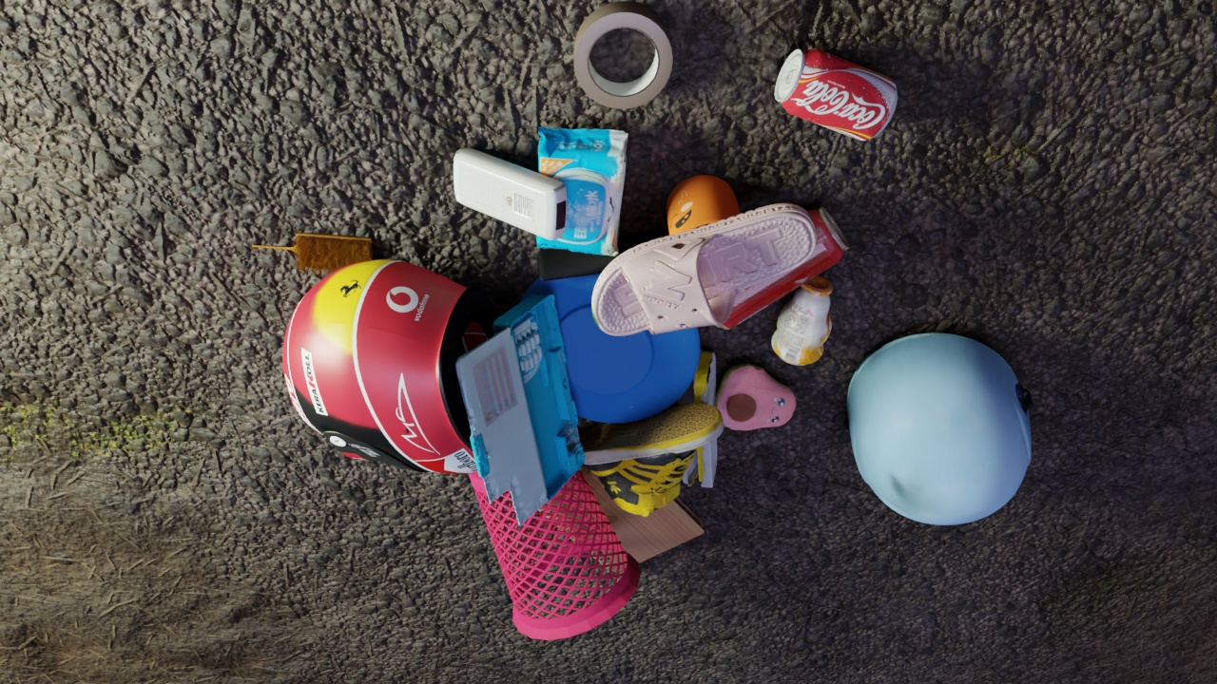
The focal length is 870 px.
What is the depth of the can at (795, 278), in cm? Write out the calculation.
Opposite edges: (822, 208), (729, 329)
Actual size ≈ 17.1 cm
Size in pixels = √((822 − 729)² + (329 − 208)²) = 153 px
Depth = focal length × actual size ÷ size in pixels = 870 × 17.1 ÷ 153 = 97.2 cm
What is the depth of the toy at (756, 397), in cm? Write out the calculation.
Opposite edges: (716, 397), (795, 397)
Actual size ≈ 10.0 cm
Size in pixels = 795 − 716 = 79 px
Depth = focal length × actual size ÷ size in pixels = 870 × 10.0 ÷ 79 = 110.1 cm
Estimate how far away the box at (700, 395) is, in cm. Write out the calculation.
Opposite edges: (701, 351), (701, 485)
Actual size ≈ 17.3 cm
Size in pixels = 485 − 351 = 134 px
Depth = focal length × actual size ÷ size in pixels = 870 × 17.3 ÷ 134 = 112.3 cm
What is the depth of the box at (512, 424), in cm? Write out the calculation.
Opposite edges: (502, 316), (539, 509)
Actual size ≈ 21.8 cm
Size in pixels = √((539 − 502)² + (509 − 316)²) = 197 px
Depth = focal length × actual size ÷ size in pixels = 870 × 21.8 ÷ 197 = 96.3 cm
